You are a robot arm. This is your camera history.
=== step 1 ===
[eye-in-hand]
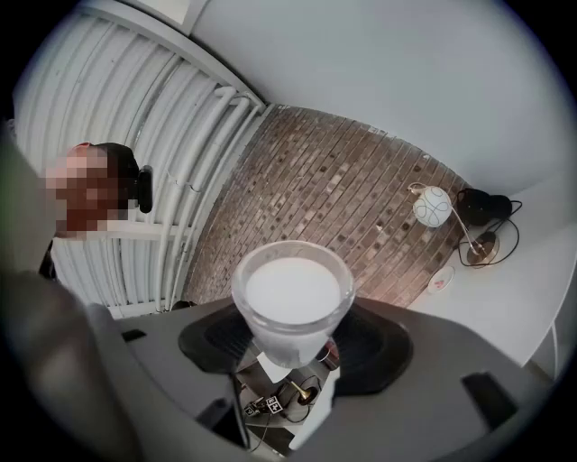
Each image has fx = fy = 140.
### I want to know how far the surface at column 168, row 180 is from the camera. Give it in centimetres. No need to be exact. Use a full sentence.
The surface at column 168, row 180 is at a depth of 109 cm.

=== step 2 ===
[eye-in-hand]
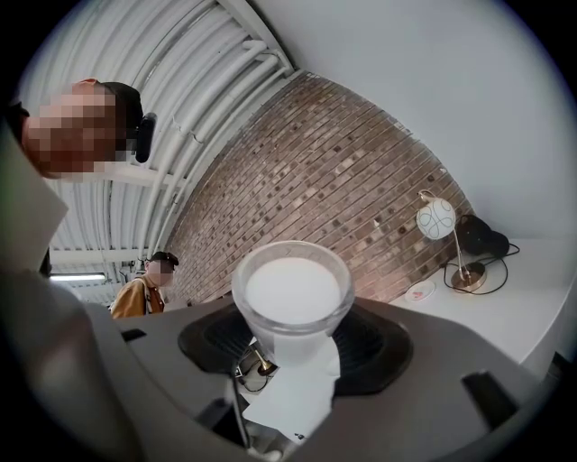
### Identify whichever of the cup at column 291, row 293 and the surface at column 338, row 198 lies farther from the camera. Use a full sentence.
Seen from the camera, of the cup at column 291, row 293 and the surface at column 338, row 198 the further one is the surface at column 338, row 198.

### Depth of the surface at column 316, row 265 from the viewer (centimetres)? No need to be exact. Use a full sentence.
The distance between the camera and the surface at column 316, row 265 comes out to 7 cm.

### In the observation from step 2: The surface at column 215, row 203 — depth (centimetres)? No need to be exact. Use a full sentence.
The distance between the camera and the surface at column 215, row 203 comes out to 119 cm.

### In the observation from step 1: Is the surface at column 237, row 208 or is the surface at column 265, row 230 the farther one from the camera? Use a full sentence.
Comparing how far the surface at column 237, row 208 and the surface at column 265, row 230 are from the camera, the farther is the surface at column 237, row 208.

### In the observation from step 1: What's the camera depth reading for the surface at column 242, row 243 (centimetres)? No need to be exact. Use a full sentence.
In camera coordinates, the surface at column 242, row 243 has a depth of 112 cm.

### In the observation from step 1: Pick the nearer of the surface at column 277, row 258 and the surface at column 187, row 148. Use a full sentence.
Of the two, the surface at column 277, row 258 and the surface at column 187, row 148, the one nearest the camera is the surface at column 277, row 258.

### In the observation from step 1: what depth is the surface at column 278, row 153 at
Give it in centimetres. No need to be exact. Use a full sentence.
The camera sees the surface at column 278, row 153 at a depth of 101 cm.

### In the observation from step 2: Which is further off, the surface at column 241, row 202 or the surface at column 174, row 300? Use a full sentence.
Comparing how far the surface at column 241, row 202 and the surface at column 174, row 300 are from the camera, the farther is the surface at column 174, row 300.

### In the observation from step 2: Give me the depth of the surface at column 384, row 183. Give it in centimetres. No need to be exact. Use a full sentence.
The distance between the camera and the surface at column 384, row 183 comes out to 61 cm.

